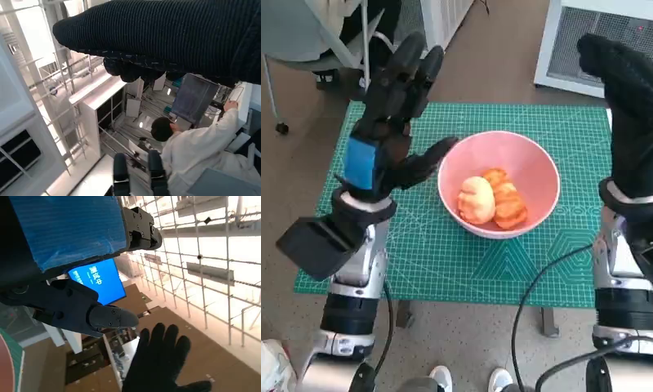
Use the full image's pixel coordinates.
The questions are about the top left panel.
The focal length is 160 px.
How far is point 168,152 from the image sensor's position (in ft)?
3.681

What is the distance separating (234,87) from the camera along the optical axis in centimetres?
161.4
